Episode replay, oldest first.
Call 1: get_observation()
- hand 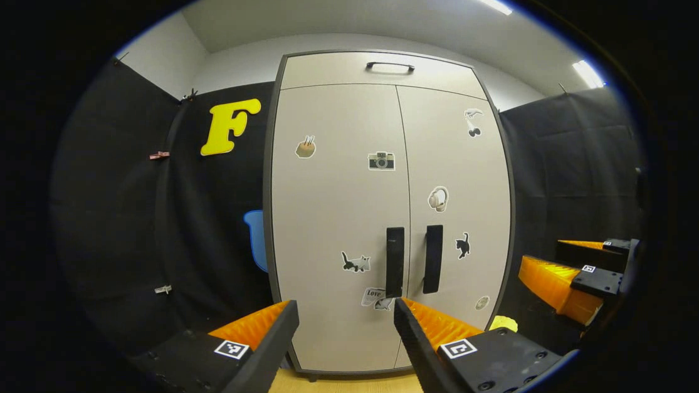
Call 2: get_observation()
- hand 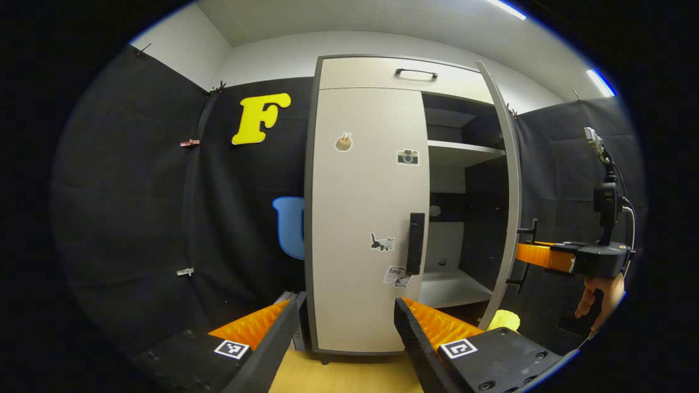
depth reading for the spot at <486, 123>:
47.4 centimeters
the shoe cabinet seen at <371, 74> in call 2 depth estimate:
42.5 centimeters
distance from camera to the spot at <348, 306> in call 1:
33.4 centimeters
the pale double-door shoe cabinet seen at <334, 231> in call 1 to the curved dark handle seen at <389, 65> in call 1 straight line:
43.9 centimeters
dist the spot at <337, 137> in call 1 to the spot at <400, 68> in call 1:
26.3 centimeters
